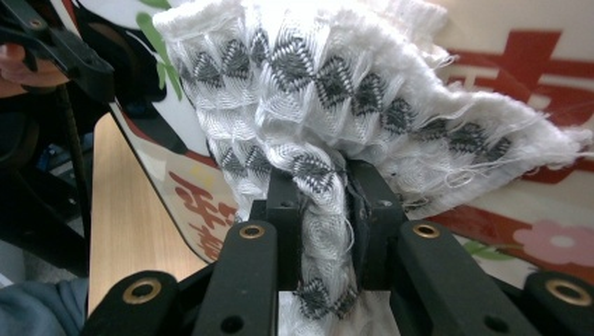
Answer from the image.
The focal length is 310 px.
i need the depth for pixel (454, 217)
Give it in millimeters.
Answer: Pixel (454, 217) appears at a camera distance of 95 mm.
i need the depth for pixel (540, 247)
Give it in millimeters.
Answer: Pixel (540, 247) appears at a camera distance of 87 mm.
i need the depth for pixel (509, 251)
Give it in millimeters.
Answer: Pixel (509, 251) appears at a camera distance of 93 mm.
i need the depth for pixel (308, 123)
Give it in millimeters.
Answer: Pixel (308, 123) appears at a camera distance of 80 mm.
